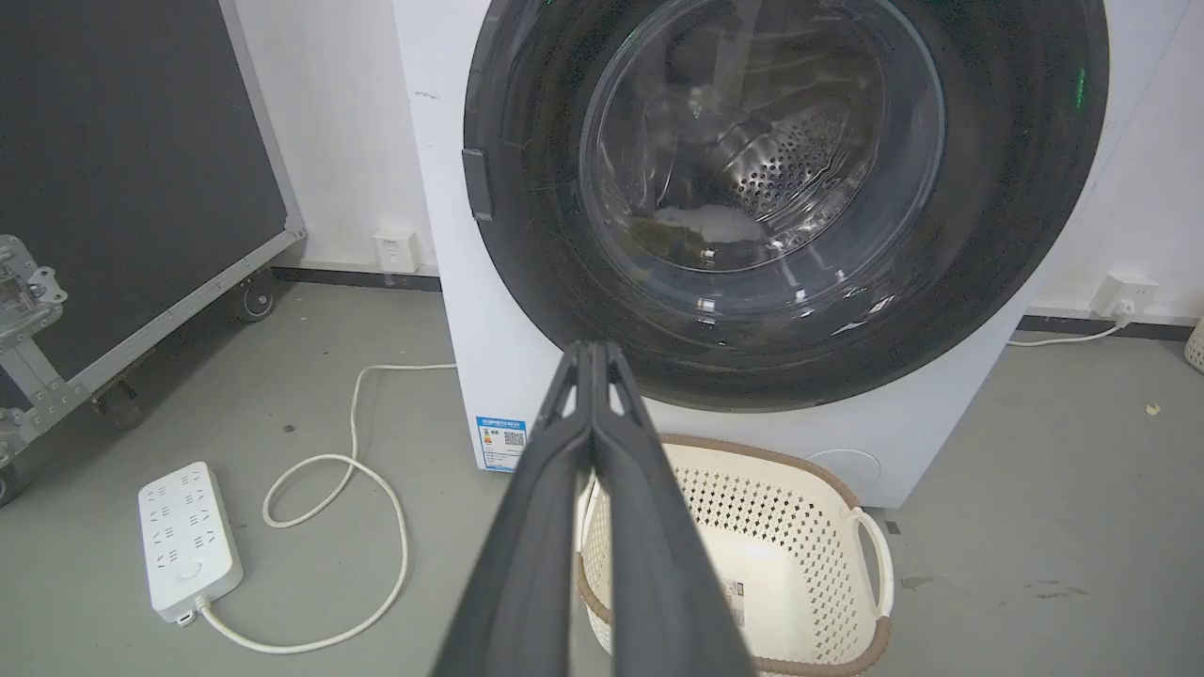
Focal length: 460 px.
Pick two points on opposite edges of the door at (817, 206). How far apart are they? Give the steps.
True span ≈ 48.6 cm
Opposite edges: (471, 206), (1073, 206)
Apparent span = 1073 - 471 = 602 px
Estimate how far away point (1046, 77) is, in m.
0.30
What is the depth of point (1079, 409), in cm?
83.4
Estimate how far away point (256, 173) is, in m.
0.98
